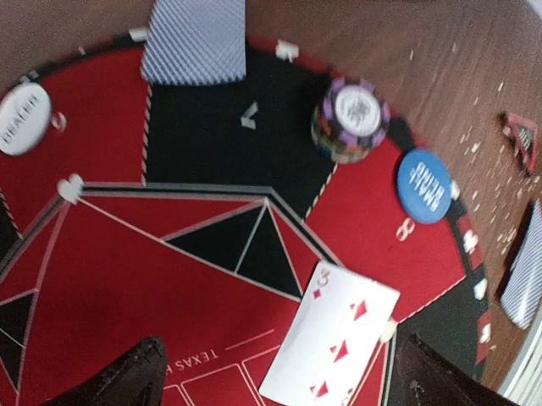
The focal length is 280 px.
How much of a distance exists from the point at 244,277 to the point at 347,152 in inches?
3.35

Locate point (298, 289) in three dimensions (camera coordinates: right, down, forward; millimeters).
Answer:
(10, 42, 150)

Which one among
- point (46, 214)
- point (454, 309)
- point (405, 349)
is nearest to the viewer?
point (405, 349)

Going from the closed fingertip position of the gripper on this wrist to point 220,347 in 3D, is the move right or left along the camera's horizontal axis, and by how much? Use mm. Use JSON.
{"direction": "left", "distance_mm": 32}

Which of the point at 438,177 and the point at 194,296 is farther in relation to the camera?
the point at 438,177

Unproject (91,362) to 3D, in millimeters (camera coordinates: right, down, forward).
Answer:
(-106, 85, 121)

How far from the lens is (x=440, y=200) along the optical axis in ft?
0.56

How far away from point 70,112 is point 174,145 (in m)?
0.07

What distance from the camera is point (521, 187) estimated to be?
0.20 metres

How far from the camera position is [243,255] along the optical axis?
146mm

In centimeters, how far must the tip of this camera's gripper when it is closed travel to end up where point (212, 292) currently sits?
6.0

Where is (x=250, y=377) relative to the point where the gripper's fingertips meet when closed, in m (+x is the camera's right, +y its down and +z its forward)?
(-0.017, 0.040, 0.046)

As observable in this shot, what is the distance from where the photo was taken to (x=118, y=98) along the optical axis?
0.14m

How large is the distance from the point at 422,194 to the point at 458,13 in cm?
23.3

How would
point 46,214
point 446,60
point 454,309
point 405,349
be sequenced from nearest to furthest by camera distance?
point 405,349 → point 46,214 → point 454,309 → point 446,60

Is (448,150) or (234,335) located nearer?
(234,335)

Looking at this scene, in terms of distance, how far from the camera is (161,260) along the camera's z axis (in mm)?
137

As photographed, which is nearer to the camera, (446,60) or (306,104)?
(306,104)

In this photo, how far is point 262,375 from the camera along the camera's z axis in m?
0.14

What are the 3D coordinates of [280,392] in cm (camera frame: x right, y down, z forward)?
(0.1, 10.2, 13.9)

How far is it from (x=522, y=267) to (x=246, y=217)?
241mm

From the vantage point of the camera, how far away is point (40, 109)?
4.92 inches

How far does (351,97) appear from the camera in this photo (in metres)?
0.14

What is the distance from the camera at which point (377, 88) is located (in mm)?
176

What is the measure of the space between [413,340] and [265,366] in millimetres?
89

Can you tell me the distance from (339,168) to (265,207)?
0.05 meters

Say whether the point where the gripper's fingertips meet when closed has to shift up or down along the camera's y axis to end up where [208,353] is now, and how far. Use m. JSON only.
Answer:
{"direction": "down", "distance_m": 0.024}
